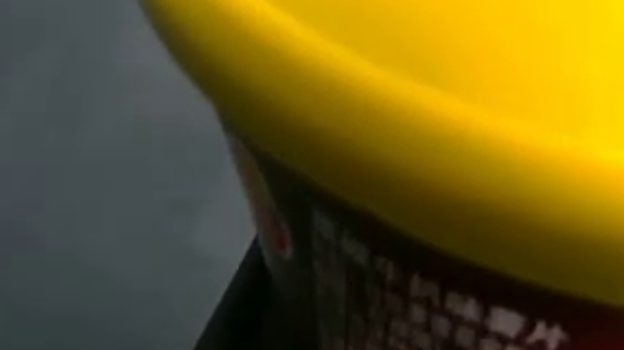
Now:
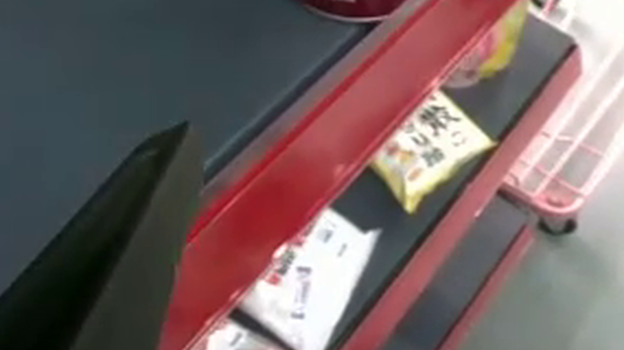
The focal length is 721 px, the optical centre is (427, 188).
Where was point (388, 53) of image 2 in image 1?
out of view
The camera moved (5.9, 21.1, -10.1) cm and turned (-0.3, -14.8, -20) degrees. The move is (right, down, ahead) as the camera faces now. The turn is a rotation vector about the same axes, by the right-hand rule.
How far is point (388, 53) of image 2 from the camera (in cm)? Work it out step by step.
Same point in image 1: out of view, so can't triangulate
Depth ≈ 30.0 cm
